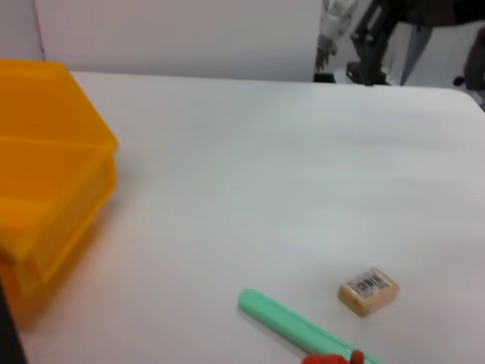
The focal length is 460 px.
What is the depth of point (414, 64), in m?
1.87
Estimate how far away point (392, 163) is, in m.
0.47
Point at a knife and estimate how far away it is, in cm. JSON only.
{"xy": [292, 325], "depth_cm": 27.6}
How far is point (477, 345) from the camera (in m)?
0.28
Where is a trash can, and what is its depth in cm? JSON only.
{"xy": [45, 174], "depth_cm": 37.3}
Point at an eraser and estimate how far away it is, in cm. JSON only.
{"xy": [367, 290], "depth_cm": 29.6}
